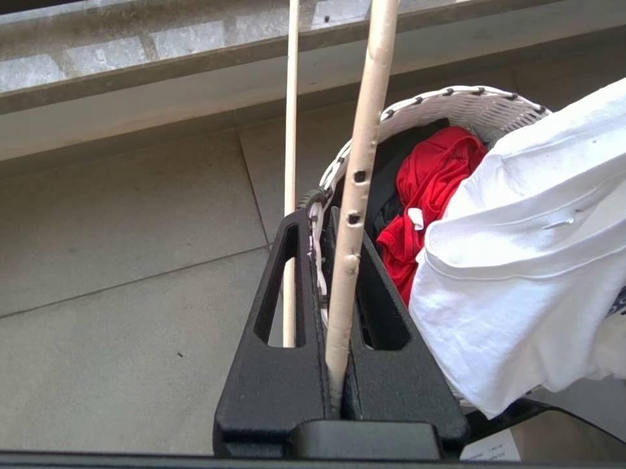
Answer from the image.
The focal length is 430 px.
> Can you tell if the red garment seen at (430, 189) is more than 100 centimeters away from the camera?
No
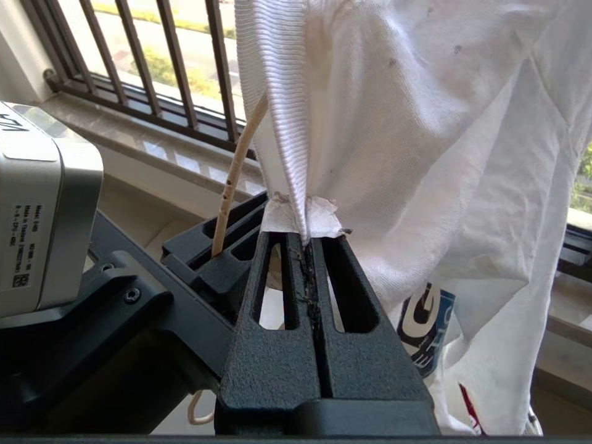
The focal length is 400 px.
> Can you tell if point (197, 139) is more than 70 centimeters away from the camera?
Yes
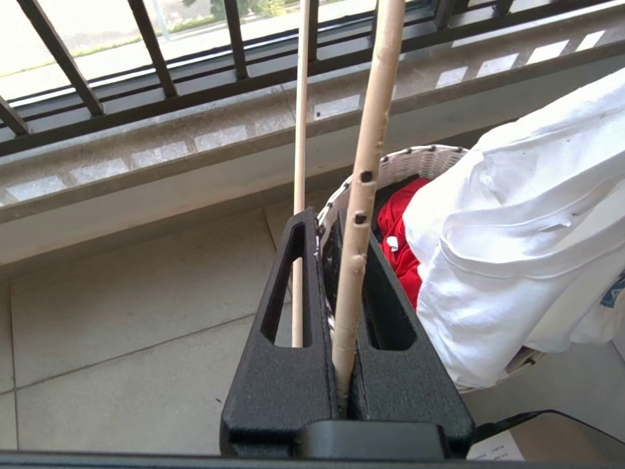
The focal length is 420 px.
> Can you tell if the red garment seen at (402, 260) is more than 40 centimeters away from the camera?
Yes
